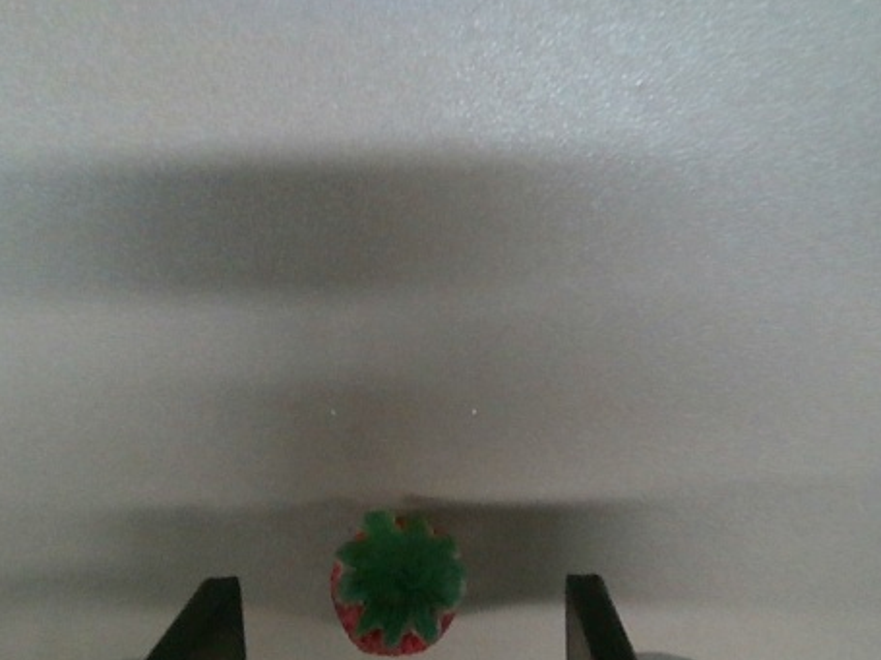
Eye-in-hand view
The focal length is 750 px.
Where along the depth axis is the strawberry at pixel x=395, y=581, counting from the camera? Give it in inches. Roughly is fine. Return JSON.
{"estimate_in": 7}

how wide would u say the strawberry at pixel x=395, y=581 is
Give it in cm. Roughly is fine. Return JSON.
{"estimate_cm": 3}

